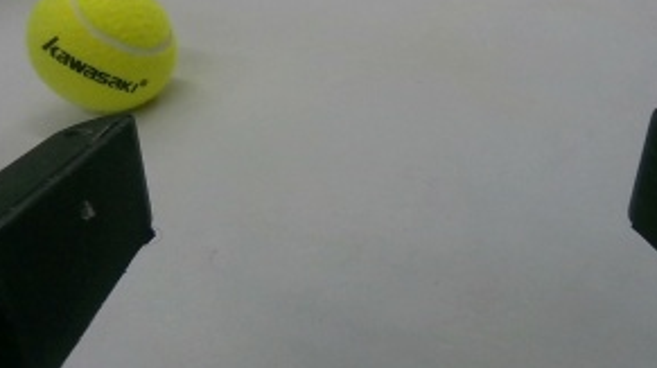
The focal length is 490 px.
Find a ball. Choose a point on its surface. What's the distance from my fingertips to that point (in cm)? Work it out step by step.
Where the fingertips would meet: at (392, 166), depth ≈ 11.2 cm
Ball: at (102, 44), depth ≈ 21.9 cm
Forward = object depth - fingertip depth = 21.9 - 11.2 = 10.7 cm
Right of the fingertips ≈ -12.1 cm
Down from the fingertips ≈ -4.8 cm
Distance = sqrt(forward^2 + right^2 + down^2) = sqrt(10.7^2 + (-12.1)^2 + (-4.8)^2) = 16.9 cm
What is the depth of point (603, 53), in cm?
26.4
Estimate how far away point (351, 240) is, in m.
0.174
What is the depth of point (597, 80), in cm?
24.3
